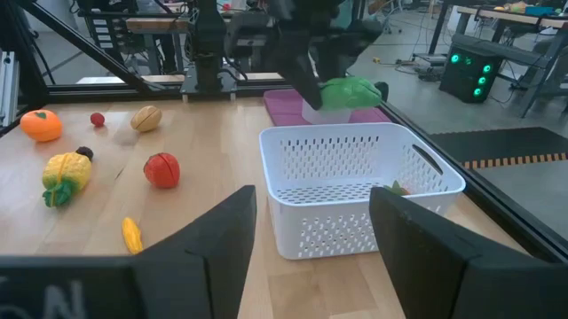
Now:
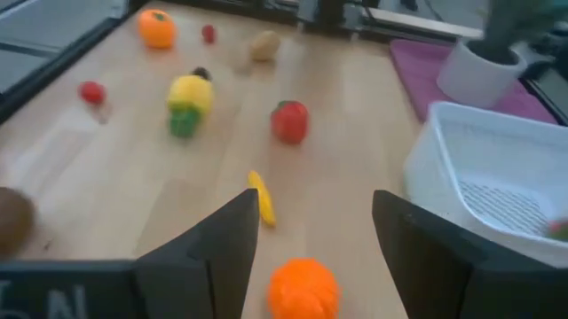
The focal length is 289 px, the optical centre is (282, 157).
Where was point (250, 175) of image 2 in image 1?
[124, 222]
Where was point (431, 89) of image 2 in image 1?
[298, 121]
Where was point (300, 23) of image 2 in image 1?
[184, 96]
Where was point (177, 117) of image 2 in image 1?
[51, 189]
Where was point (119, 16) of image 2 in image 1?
[6, 123]
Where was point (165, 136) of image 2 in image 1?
[42, 209]
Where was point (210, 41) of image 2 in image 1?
[98, 125]
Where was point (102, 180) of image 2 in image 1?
out of view
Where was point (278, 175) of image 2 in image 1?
[152, 216]
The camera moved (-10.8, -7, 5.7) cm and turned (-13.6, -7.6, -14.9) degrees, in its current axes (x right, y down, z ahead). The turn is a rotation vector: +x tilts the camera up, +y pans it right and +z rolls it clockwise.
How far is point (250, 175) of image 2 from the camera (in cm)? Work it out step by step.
Same point in image 1: (124, 222)
Lens distortion: small
Without the rotation = (124, 222) rotated by (13.6, 7.6, 14.9) degrees = (170, 116)
Shift in x = 170 - 250 = -80 px
Pixels from centre = 170 - 282 = -112 px
Depth = (focal length * move right - pixels from centre * move ahead) / shift = (289 * (-10.8) - (-112) * 5.7) / (-80) = (-3121.2 - (-638.4)) / (-80) = -2482.8 / (-80) = 31.0 cm
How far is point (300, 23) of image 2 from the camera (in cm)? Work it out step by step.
Same point in image 1: (184, 96)
Lens distortion: small
Without the rotation = (184, 96) rotated by (13.6, 7.6, 14.9) degrees = (247, 3)
Shift in x = 247 - 300 = -53 px
Pixels from centre = 247 - 282 = -35 px
Depth = (focal length * move right - pixels from centre * move ahead) / shift = (289 * (-10.8) - (-35) * 5.7) / (-53) = (-3121.2 - (-199.5)) / (-53) = -2921.7 / (-53) = 55.1 cm
